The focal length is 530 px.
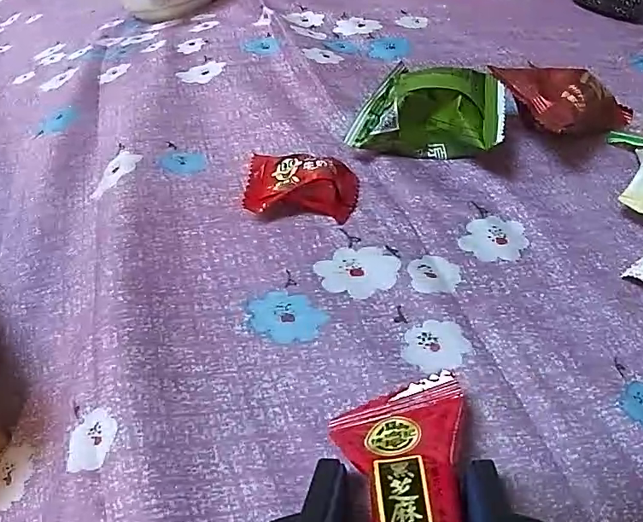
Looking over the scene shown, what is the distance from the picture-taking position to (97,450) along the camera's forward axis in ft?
0.42

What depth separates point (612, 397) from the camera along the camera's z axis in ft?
0.43

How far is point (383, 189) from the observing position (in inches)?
7.85

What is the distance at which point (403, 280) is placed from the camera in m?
0.17

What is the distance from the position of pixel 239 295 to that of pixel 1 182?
6.44 inches

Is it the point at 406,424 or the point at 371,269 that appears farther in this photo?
the point at 371,269

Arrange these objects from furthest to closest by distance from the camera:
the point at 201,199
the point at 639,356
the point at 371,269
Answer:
the point at 201,199 → the point at 371,269 → the point at 639,356

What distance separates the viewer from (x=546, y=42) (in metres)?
0.29

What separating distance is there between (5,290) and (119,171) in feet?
0.23

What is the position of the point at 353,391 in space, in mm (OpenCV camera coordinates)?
(8, 36, 142)

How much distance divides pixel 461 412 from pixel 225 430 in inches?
2.47

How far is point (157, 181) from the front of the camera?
0.21 m

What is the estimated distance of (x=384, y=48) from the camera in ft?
0.92

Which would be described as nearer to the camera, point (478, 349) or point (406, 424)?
point (406, 424)

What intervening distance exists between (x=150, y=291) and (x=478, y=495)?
12.3 centimetres

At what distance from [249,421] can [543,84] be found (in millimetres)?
177

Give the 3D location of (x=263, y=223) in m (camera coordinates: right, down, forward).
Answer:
(-0.021, -0.014, 0.191)

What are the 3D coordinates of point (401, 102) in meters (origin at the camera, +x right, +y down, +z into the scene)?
(0.030, -0.063, 0.199)

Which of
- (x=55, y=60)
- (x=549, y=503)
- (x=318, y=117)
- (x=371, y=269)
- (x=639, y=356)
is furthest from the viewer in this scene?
(x=55, y=60)

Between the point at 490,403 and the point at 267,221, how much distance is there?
0.335ft

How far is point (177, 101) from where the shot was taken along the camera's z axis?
256mm

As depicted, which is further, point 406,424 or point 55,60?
point 55,60

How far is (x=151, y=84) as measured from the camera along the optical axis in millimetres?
273
